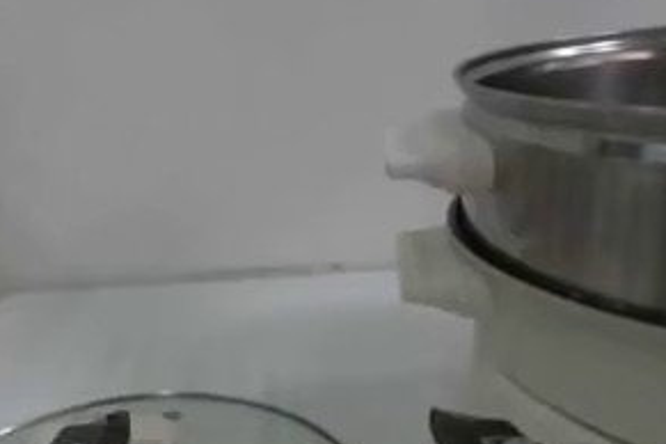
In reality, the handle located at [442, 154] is 2 in wide.
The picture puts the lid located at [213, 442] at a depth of 18 in.
